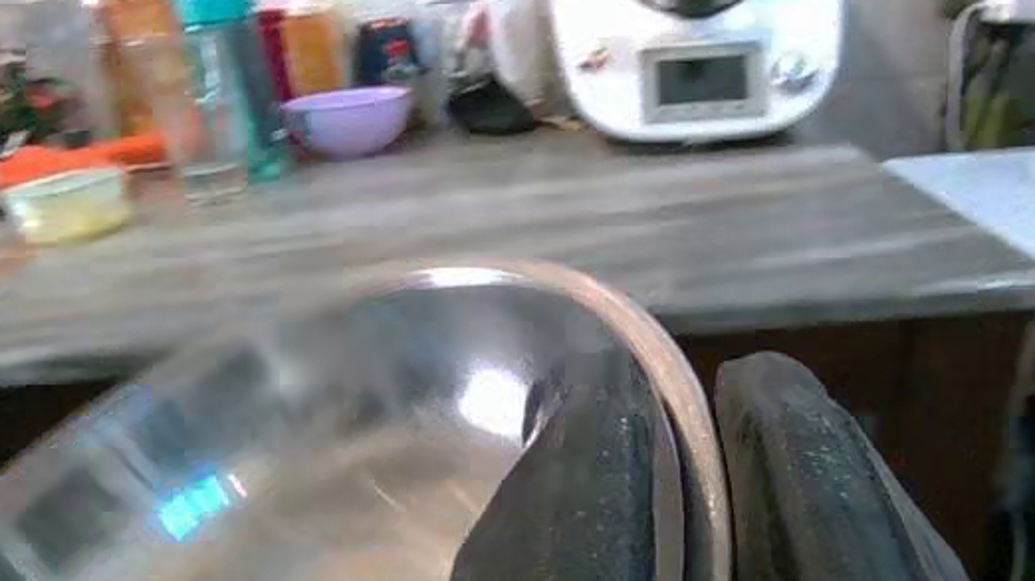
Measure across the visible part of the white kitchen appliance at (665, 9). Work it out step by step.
Actual size ≈ 28.8 cm
Opposite edges: (552, 9), (841, 9)
Size in the image = 841 - 552 = 289 px
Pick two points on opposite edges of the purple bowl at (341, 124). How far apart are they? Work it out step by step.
Actual size ≈ 12.5 cm
Opposite edges: (290, 130), (407, 117)
Size in the image = √((407 - 290)² + (130 - 117)²) = 118 px
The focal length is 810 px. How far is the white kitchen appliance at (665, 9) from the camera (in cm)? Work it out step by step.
Distance = focal length · actual size / size in the image = 810 · 28.8 / 289 = 80.7 cm
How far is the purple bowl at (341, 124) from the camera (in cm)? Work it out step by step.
Distance = focal length · actual size / size in the image = 810 · 12.5 / 118 = 85.8 cm
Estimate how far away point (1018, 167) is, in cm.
67.4
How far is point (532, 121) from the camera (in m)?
0.968
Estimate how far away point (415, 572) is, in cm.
15.9
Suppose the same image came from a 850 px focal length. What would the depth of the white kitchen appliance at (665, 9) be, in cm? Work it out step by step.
Distance = focal length · actual size / size in the image = 850 · 28.8 / 289 = 84.7 cm
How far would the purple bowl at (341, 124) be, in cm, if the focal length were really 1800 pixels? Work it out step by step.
Distance = focal length · actual size / size in the image = 1800 · 12.5 / 118 = 190.7 cm
